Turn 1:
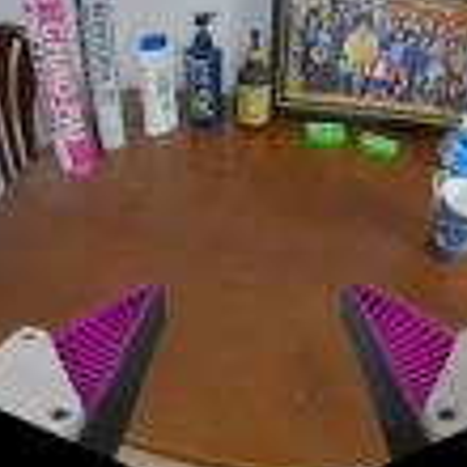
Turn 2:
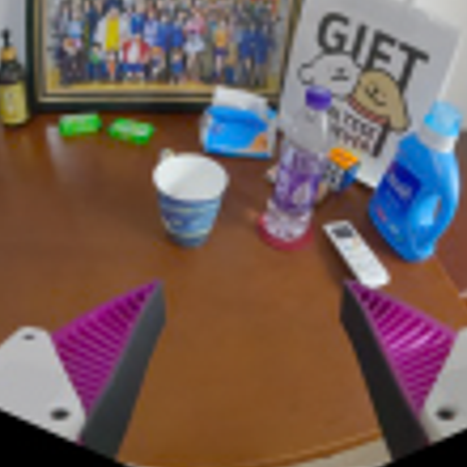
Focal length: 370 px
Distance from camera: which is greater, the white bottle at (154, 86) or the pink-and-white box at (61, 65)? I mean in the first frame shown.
the white bottle
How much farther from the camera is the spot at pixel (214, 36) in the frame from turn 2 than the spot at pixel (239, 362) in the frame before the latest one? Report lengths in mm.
280 mm
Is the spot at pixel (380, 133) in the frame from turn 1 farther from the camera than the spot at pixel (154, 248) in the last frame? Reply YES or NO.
YES
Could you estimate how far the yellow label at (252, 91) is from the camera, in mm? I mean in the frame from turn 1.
681 mm
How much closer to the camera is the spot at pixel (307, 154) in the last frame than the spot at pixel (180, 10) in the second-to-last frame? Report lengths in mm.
273 mm
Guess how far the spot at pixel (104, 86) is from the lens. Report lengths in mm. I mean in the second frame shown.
713 mm
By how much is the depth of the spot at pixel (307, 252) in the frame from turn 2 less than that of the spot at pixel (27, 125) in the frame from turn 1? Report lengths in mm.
326 mm
